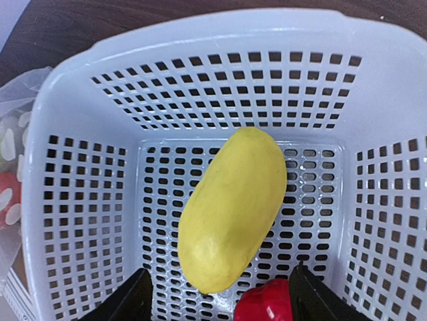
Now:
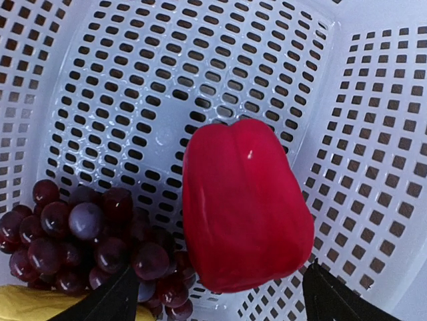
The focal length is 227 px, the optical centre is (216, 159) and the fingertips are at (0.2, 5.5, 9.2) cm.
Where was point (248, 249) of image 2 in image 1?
out of view
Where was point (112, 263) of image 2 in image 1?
out of view
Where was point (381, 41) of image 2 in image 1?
[380, 161]
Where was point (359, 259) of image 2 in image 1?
out of view
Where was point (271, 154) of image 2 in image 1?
[284, 310]
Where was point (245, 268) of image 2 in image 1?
out of view
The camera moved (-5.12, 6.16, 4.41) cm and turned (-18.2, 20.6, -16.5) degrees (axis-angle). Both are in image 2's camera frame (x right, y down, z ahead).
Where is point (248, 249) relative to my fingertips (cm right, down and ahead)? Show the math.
Same point in image 1: out of view, so can't triangulate
Estimated depth ≈ 9.5 cm
Right of the camera ≈ 1.4 cm
Down from the camera ≈ 4.0 cm
From the fingertips = (right, down, depth) − fingertips = (1.4, 4.0, 9.5) − (0.2, 5.5, 9.2) = (1.2, -1.5, 0.3) cm
Would the fingertips close on that exact spot? maybe
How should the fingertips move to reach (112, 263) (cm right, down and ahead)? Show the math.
Same point in image 1: out of view, so can't triangulate
Estimated depth ≈ 10.1 cm
Right of the camera ≈ -5.4 cm
Down from the camera ≈ 5.4 cm
From the fingertips = (right, down, depth) − fingertips = (-5.4, 5.4, 10.1) − (0.2, 5.5, 9.2) = (-5.6, -0.1, 0.9) cm
Would the fingertips close on that exact spot? no
